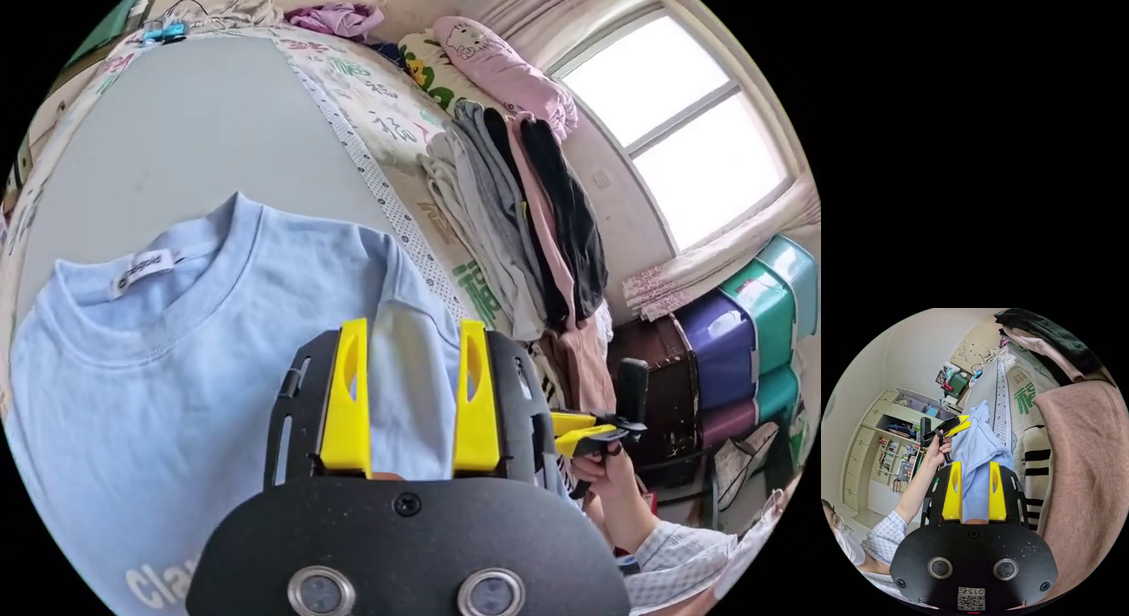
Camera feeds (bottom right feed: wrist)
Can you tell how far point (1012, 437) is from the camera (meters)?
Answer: Approx. 0.195 m
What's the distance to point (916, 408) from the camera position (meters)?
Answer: Approx. 1.806 m
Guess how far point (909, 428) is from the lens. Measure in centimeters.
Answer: Approx. 167.3 cm
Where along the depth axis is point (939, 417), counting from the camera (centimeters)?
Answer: Approx. 211.6 cm
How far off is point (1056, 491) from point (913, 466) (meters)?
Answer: Approx. 2.128 m
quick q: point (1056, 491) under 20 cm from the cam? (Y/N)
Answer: Y
